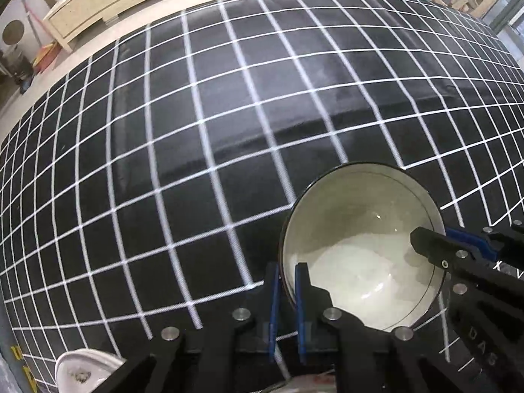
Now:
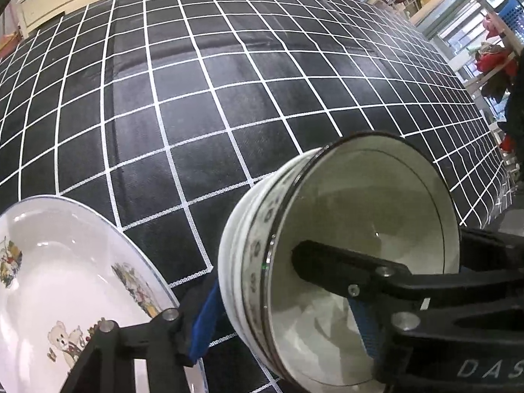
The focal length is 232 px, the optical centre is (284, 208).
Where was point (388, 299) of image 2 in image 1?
on the gripper
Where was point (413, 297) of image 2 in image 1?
on the gripper
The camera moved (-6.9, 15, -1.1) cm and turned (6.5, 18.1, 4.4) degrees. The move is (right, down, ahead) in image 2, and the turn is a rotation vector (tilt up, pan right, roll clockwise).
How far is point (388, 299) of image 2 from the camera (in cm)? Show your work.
Match in image 1: it moves with the camera, so can't triangulate
Estimated depth ≈ 7.0 cm
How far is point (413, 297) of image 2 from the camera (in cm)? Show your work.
Match in image 1: it moves with the camera, so can't triangulate
Estimated depth ≈ 6.7 cm
